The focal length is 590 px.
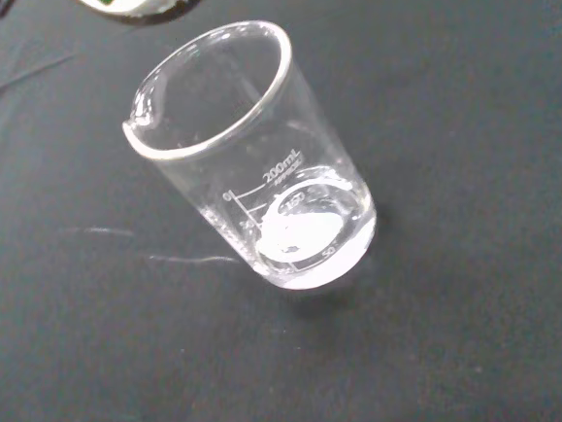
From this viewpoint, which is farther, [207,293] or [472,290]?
[207,293]

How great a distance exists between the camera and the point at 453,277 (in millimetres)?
234

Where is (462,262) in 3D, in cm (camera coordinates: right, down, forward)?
(7.3, 2.0, 23.6)

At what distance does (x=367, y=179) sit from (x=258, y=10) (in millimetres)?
200

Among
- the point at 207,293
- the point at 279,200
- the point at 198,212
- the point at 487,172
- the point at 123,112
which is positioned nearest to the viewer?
the point at 279,200

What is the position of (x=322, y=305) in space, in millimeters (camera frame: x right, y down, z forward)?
(18, 41, 254)

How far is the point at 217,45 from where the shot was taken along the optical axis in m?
0.232

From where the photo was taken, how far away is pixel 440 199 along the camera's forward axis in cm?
25.9

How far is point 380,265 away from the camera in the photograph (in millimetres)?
252

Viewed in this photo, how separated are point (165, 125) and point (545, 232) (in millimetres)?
156

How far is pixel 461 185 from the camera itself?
0.847 ft

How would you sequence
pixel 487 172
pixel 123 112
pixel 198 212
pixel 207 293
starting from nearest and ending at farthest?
pixel 487 172 < pixel 207 293 < pixel 198 212 < pixel 123 112

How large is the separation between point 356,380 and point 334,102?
6.36 inches

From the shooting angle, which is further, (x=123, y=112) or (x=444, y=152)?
(x=123, y=112)

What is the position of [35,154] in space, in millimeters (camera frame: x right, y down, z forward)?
(-183, -42, 450)

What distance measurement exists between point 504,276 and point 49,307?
9.61 inches

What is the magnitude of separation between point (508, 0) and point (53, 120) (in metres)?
0.336

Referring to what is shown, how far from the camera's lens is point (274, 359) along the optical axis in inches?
9.83

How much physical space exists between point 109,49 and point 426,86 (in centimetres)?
29.9

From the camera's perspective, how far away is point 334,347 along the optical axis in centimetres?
24.0

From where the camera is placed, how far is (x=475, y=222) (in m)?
0.244

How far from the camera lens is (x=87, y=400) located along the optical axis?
28.4 centimetres

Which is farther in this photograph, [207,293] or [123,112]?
[123,112]
